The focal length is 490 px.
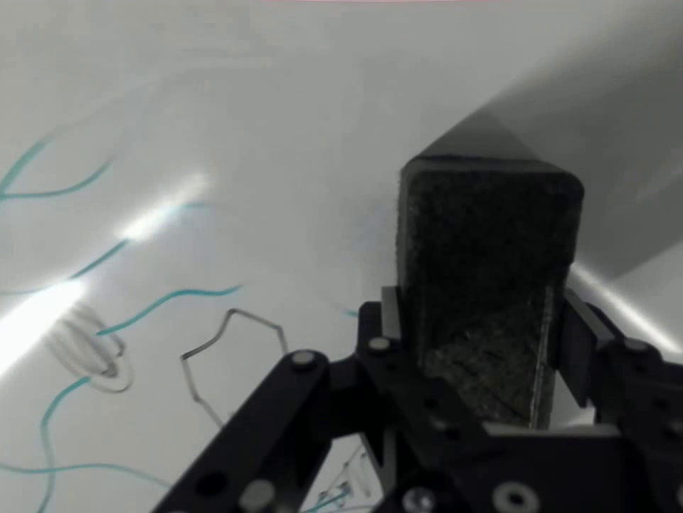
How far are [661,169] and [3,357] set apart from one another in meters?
0.233

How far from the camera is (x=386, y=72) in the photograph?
14.4cm

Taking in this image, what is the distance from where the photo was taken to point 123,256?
166 millimetres

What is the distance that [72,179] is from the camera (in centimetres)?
15.7

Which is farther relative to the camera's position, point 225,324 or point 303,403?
point 225,324

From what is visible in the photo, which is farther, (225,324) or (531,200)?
(225,324)

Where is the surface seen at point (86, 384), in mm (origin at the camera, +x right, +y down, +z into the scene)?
(-92, 46, 185)

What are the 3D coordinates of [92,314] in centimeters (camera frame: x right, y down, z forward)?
(-8.5, 2.0, 17.4)

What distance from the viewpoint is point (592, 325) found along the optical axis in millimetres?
129

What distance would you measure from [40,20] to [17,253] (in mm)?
72

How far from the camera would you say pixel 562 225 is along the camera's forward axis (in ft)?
0.434

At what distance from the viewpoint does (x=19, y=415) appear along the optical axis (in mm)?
190

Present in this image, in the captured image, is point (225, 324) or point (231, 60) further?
point (225, 324)

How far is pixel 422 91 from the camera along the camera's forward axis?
0.479 ft

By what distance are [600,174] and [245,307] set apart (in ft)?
0.418

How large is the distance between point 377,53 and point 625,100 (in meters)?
0.078

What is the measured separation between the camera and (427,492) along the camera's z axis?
7.7 cm
